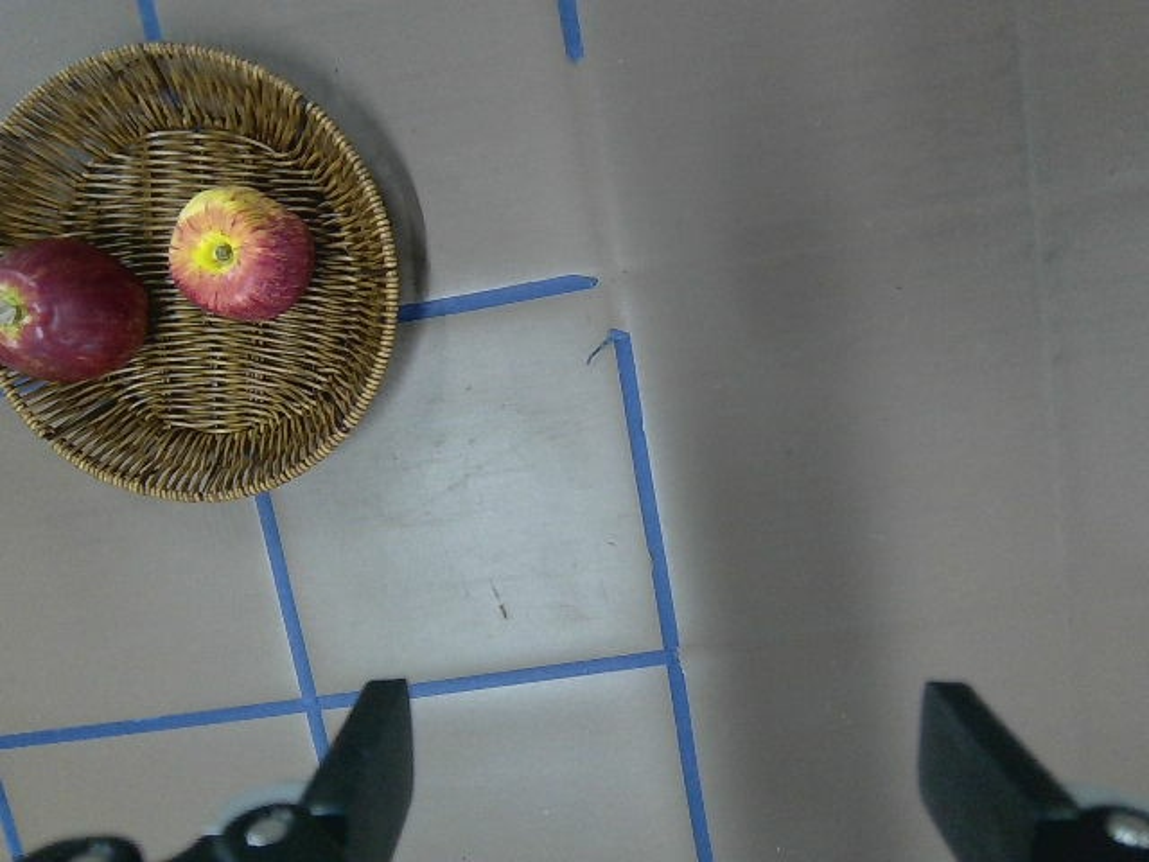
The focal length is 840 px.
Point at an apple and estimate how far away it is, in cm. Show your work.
Location: (241, 252)
Edge pixels: (212, 311), (269, 198)
Apparent span = sqrt((269 - 212)**2 + (311 - 198)**2) = 127 px
Real span ~ 6.6 cm
Distance from the camera = focal length * real span / apparent span = 840 * 6.6 / 127 = 43.7 cm
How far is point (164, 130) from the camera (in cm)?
48.2
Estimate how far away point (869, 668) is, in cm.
52.0
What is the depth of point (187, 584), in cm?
53.9
